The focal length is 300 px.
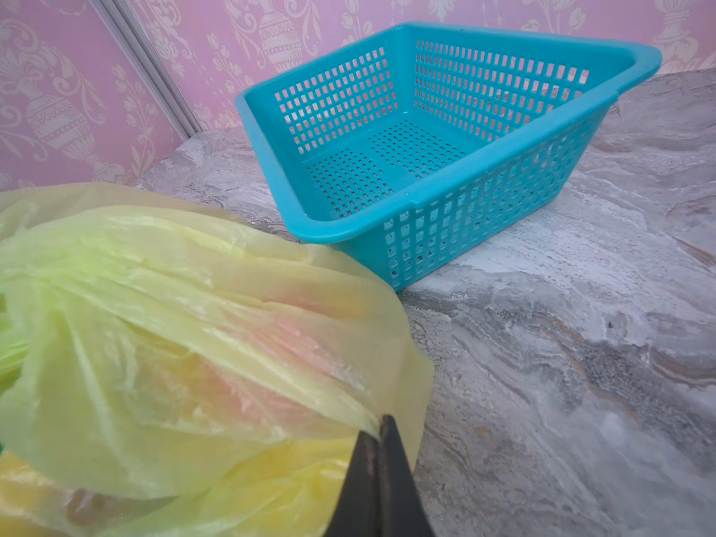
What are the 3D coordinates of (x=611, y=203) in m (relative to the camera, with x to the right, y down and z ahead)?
(0.218, -0.053, 0.245)

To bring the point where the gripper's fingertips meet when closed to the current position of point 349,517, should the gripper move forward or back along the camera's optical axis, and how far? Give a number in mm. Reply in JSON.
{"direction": "back", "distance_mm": 35}

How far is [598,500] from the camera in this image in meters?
0.14

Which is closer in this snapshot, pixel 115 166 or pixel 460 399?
pixel 460 399

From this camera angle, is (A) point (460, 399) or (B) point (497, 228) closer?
(A) point (460, 399)

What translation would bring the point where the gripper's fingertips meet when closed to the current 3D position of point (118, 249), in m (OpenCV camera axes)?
(-0.086, -0.055, 0.013)

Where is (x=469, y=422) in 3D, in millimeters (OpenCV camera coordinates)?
(66, 84, 176)

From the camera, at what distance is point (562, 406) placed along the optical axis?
0.546ft

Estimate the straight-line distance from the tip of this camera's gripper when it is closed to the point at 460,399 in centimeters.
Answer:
11.1

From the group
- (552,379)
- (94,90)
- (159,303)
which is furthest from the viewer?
(94,90)

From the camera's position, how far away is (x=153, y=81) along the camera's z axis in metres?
0.66

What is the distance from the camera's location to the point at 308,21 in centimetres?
48.9

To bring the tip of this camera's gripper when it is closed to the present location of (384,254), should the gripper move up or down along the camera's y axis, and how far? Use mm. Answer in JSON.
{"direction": "up", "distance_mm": 57}

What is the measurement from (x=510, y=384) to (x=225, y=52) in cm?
70.0

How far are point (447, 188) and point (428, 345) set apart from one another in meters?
0.11

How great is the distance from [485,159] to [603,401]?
0.14m

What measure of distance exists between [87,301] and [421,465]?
168 millimetres

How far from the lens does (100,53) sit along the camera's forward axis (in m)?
0.59

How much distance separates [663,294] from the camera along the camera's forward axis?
0.615ft

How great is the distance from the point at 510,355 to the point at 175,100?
2.699ft

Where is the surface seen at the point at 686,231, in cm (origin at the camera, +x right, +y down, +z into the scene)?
(24.5, -2.6, 20.9)

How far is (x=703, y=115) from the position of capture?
282 millimetres

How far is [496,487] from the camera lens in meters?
0.15

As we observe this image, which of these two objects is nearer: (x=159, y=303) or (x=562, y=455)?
(x=159, y=303)

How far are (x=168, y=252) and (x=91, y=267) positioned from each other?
2.2 cm

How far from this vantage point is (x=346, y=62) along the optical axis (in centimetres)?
41.1

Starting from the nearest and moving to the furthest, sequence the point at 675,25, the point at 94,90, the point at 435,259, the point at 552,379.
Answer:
the point at 552,379
the point at 435,259
the point at 675,25
the point at 94,90
